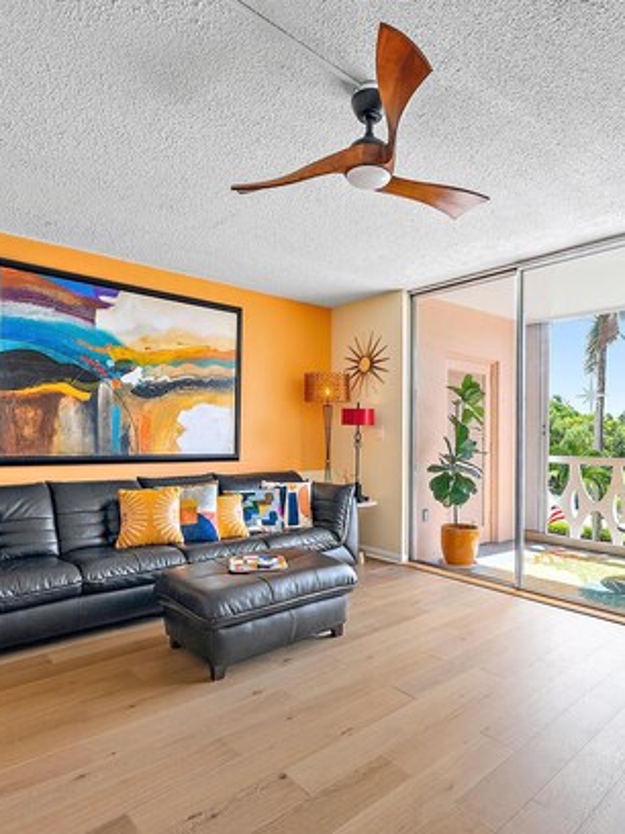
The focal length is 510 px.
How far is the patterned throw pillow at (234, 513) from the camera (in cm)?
391.0
